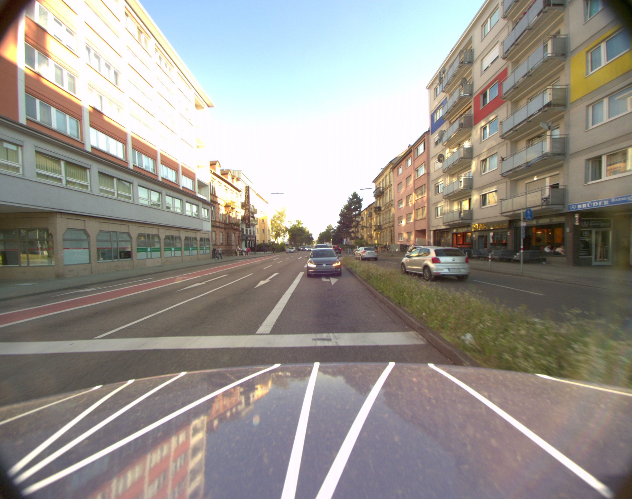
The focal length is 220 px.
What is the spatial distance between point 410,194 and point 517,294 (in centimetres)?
2957

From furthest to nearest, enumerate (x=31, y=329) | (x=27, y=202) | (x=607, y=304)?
(x=27, y=202), (x=607, y=304), (x=31, y=329)

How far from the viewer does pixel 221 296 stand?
8159mm

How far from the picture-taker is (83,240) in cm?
1475

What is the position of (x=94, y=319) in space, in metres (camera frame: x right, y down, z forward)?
(-5.86, 1.78, 5.84)

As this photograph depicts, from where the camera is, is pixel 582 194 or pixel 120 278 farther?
pixel 120 278

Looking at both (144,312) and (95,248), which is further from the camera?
(95,248)

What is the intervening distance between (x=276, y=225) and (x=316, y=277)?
5845cm

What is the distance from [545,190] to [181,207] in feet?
105

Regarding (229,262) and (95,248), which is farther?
(229,262)

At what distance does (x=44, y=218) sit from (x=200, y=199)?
15942 millimetres

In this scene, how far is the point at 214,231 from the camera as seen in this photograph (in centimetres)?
3396

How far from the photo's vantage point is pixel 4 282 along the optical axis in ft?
42.2

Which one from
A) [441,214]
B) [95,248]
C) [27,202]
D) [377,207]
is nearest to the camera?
[27,202]

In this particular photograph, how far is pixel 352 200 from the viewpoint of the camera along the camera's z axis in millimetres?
59482

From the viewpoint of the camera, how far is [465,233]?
78.0 feet

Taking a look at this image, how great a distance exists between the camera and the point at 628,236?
12.5 meters

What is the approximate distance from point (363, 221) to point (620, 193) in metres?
58.8

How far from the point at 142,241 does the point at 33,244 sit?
6.22 m

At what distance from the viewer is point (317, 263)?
427 inches

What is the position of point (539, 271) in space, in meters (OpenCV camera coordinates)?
(11.85, 1.05, 11.82)

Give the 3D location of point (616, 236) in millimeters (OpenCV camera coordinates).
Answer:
(16966, -849, 12568)

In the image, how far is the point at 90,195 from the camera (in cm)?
1476
